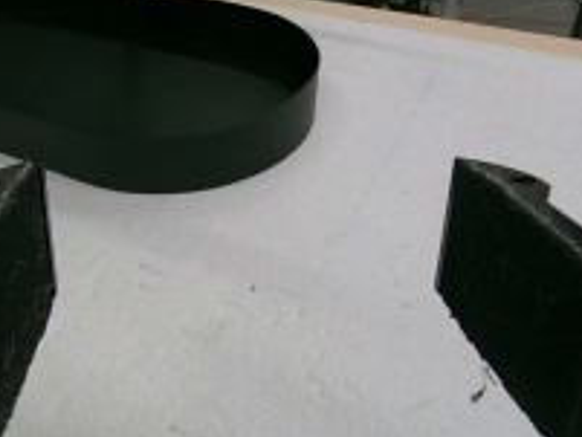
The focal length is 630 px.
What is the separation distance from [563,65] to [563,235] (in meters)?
0.341

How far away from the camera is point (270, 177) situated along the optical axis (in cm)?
29.4

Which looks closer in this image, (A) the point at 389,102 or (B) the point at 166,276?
(B) the point at 166,276

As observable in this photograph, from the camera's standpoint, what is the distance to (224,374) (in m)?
0.206

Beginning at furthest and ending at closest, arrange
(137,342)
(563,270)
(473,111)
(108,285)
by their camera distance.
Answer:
(473,111), (108,285), (137,342), (563,270)

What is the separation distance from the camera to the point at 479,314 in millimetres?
108

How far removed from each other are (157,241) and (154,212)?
0.019 m

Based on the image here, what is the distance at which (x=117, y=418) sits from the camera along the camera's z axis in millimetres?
190

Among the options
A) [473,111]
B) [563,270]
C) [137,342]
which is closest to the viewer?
[563,270]

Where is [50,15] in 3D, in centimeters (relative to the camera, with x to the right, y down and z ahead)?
(-17.1, -14.5, 43.3)

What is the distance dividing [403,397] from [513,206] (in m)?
0.121

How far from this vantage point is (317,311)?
23.1 cm

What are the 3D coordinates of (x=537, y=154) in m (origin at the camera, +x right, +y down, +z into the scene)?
(0.114, -0.030, 0.318)

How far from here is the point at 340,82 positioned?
370mm

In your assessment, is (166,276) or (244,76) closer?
(166,276)

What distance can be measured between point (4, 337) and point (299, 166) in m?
0.226

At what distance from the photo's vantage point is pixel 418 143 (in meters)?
0.323

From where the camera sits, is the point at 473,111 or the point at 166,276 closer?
the point at 166,276

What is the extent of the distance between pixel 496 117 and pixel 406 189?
3.34 inches

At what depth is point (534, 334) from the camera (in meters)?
0.093

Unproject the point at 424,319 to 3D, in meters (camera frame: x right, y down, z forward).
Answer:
(0.046, 0.036, 0.231)

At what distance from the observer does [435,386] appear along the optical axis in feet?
0.684

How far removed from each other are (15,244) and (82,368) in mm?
126
